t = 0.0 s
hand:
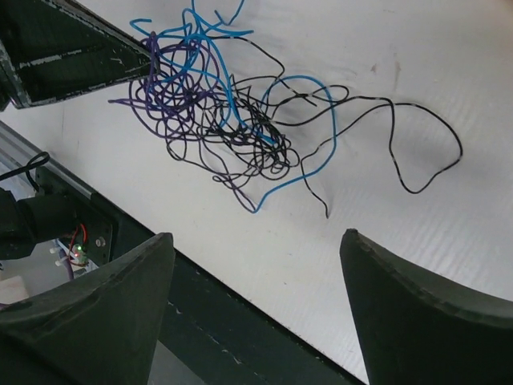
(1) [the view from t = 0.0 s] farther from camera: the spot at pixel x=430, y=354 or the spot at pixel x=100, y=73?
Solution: spot at pixel x=100, y=73
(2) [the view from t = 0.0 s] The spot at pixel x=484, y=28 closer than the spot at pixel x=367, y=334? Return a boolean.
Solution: false
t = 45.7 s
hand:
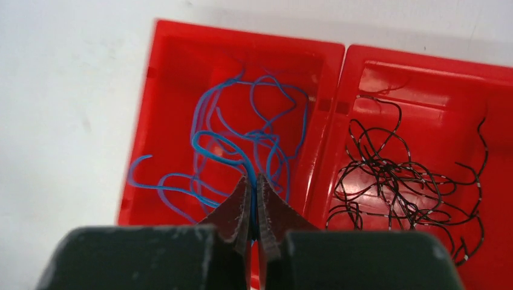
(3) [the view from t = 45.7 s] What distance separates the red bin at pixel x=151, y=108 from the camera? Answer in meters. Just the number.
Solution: 0.171
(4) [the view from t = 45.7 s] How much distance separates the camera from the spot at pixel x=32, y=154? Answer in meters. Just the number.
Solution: 0.293
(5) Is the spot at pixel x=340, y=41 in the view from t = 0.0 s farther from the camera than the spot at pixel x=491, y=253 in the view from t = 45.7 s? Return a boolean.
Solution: true
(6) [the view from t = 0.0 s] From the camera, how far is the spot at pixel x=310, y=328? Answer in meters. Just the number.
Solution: 0.308
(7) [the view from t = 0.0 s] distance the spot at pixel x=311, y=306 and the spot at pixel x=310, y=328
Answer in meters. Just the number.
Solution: 0.022
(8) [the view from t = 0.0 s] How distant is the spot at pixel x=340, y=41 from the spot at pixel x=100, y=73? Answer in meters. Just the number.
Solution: 0.165
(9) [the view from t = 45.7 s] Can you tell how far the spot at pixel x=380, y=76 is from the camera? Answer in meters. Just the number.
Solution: 0.152
